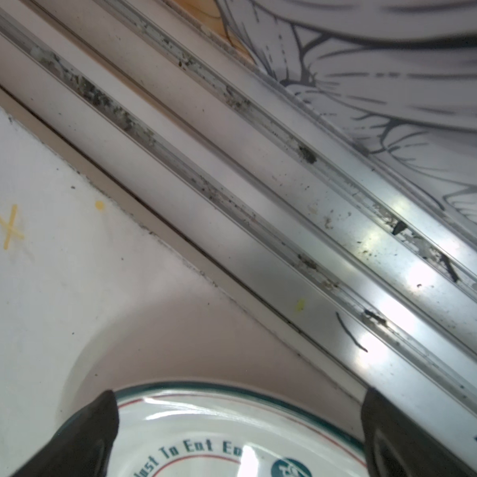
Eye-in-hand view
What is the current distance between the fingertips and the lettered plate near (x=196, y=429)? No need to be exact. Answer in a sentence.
The gap between the jaw tips and the lettered plate near (x=196, y=429) is about 41 mm.
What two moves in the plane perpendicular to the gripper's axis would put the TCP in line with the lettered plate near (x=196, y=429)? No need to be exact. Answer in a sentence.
To center the lettered plate near (x=196, y=429) on the tool axis, the gripper moves 18 mm to the left and 35 mm down.
